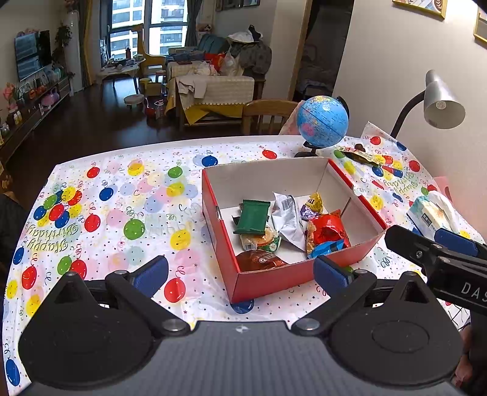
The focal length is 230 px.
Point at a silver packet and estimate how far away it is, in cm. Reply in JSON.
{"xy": [286, 219], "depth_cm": 44.2}
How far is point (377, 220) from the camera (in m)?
0.355
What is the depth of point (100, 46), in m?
3.077
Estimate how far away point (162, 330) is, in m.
0.056
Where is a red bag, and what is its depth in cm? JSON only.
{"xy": [327, 228], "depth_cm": 37.3}
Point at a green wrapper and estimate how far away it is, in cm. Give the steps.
Pixel: (253, 215)
Opposite edges: (240, 216), (267, 219)
Size in the image = √((267 - 240)² + (219 - 216)²) = 27 px
True size ≈ 5.0 cm
Depth = focal length × true size / size in the image = 230 × 5.0 / 27 = 42.6 cm
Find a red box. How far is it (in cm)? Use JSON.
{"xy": [274, 279], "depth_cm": 29.1}
